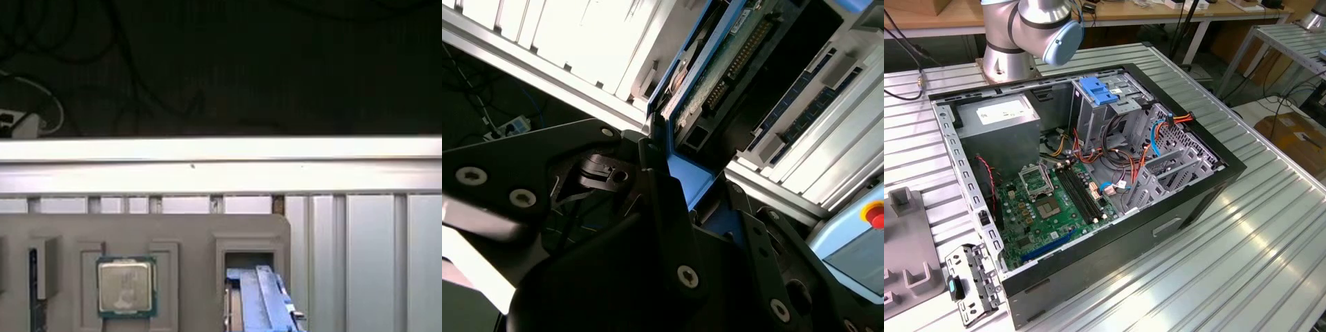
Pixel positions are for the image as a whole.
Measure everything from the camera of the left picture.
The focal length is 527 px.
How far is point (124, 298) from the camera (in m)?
0.323
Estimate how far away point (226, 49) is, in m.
1.172
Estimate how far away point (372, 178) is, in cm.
34.2
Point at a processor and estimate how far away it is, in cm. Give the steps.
Location: (124, 289)
Edge pixels: (125, 259), (127, 318)
Size in the image = √((127 − 125)² + (318 − 259)²) = 59 px
Real size ≈ 3.7 cm
Depth = focal length × real size ÷ size in the image = 527 × 3.7 ÷ 59 = 33.0 cm
